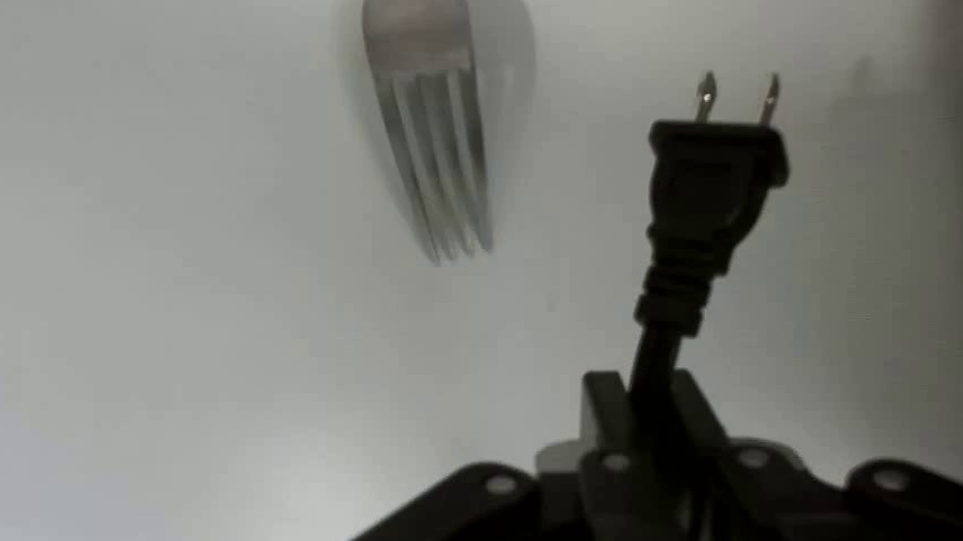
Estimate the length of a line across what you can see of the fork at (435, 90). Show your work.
Physical size: about 2.6 cm
Edge pixels: (375, 99), (478, 85)
Size in pixels = sqrt((478 - 375)^2 + (99 - 85)^2) = 104 px
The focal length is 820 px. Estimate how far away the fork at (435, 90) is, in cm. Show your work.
Depth = focal length * physical size / size in pixels = 820 * 2.6 / 104 = 20.5 cm
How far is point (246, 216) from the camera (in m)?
0.218
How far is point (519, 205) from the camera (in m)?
0.223
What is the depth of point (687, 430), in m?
0.144
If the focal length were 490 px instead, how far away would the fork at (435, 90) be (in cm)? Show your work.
Depth = focal length * physical size / size in pixels = 490 * 2.6 / 104 = 12.2 cm
